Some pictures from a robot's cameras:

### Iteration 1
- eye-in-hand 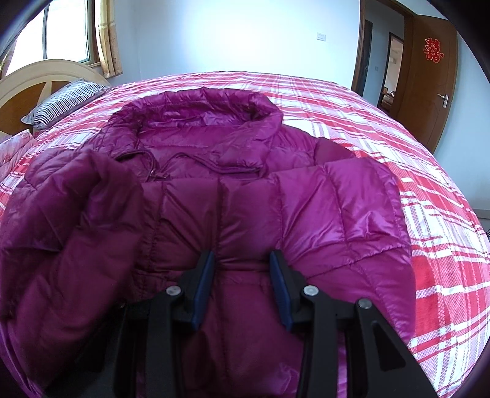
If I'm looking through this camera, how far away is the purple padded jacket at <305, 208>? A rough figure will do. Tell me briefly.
Depth: 13 centimeters.
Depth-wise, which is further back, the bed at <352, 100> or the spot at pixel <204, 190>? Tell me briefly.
The bed at <352, 100> sits farther back.
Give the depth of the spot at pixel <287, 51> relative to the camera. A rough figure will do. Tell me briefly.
It's about 133 centimeters away.

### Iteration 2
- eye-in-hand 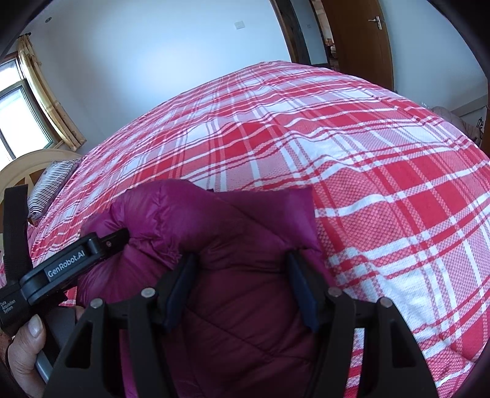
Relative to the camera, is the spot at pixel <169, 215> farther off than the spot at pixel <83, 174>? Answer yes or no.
no
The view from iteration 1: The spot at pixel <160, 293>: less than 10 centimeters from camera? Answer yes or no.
yes
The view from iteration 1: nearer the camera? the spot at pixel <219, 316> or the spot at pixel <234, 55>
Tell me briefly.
That's the spot at pixel <219, 316>.
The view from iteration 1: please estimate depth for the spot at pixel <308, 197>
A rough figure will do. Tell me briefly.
I'd estimate 13 centimeters.
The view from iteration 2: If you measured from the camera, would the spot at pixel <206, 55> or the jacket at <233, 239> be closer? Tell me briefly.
The nearer one is the jacket at <233, 239>.
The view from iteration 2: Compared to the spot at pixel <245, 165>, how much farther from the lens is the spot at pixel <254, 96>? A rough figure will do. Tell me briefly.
Roughly 17 centimeters farther from the camera.
